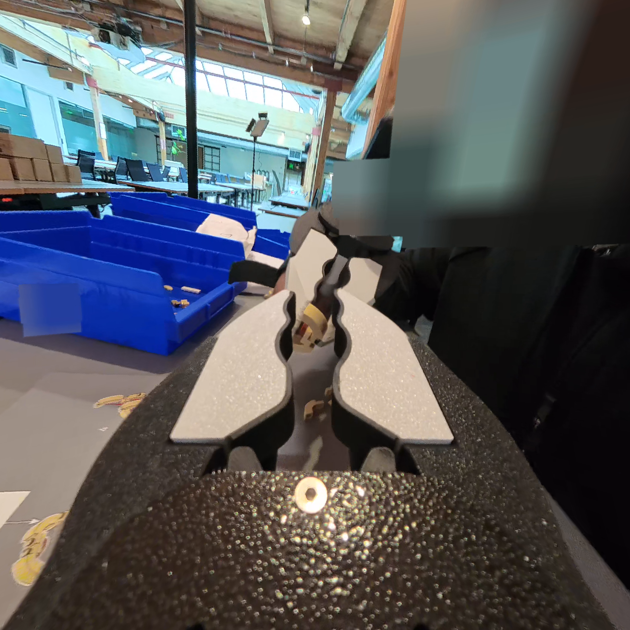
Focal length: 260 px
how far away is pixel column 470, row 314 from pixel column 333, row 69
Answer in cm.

~618.8 cm

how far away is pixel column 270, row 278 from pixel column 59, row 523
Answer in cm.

~20.1 cm

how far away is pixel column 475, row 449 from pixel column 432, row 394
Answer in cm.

~1.6 cm

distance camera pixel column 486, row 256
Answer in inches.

~12.5 in

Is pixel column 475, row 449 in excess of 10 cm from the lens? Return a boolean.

False

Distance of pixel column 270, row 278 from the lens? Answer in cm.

~23.2 cm

